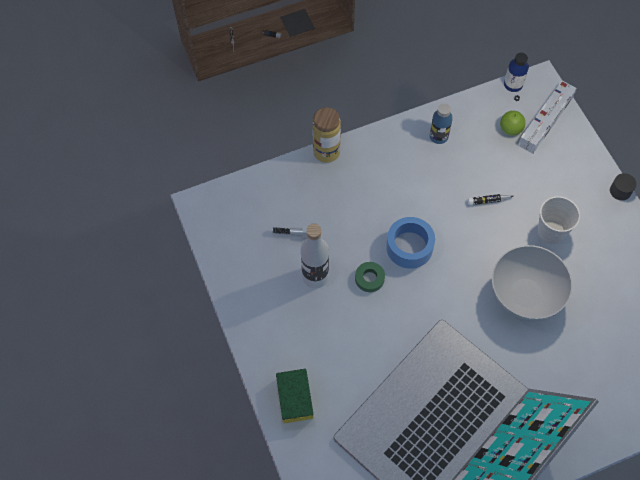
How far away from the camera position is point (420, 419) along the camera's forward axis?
6.219ft

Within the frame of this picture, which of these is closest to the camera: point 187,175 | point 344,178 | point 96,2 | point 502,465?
point 502,465

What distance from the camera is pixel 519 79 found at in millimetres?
2222

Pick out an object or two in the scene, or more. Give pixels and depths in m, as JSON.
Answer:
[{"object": "bottle", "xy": [314, 258], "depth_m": 1.909}]

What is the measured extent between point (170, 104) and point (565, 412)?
204.1 cm

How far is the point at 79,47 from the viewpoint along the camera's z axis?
3.44m

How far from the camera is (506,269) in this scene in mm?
2032

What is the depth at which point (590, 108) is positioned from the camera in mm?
3298

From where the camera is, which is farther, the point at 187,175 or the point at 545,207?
the point at 187,175

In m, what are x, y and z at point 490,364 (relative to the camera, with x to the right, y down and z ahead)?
(0.363, 0.265, 1.947)

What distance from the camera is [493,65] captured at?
3386 millimetres

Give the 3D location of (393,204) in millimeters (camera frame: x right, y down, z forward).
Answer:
(172, -83, 2134)

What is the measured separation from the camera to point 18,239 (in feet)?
10.13

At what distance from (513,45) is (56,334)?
1.94m

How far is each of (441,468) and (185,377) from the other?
1.22 metres

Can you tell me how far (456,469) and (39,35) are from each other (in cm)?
244.0

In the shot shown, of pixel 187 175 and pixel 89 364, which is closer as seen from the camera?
pixel 89 364

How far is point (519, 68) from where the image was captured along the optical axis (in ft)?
7.20
